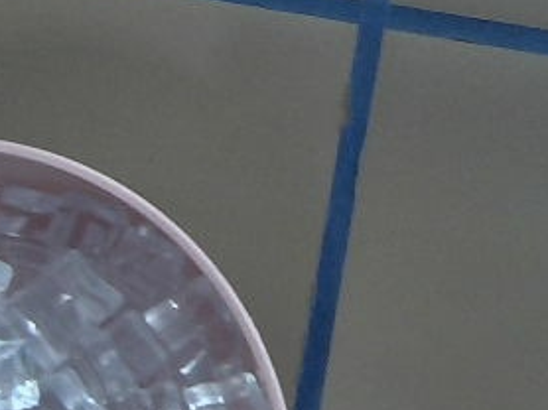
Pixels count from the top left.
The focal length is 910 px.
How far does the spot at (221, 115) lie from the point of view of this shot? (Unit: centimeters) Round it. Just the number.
36
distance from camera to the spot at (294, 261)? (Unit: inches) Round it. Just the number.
14
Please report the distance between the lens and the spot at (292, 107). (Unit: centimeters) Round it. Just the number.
35
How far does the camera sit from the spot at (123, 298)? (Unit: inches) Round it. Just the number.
12
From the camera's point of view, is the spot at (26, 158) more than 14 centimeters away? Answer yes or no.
Yes
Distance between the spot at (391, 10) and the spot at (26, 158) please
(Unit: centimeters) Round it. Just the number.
15
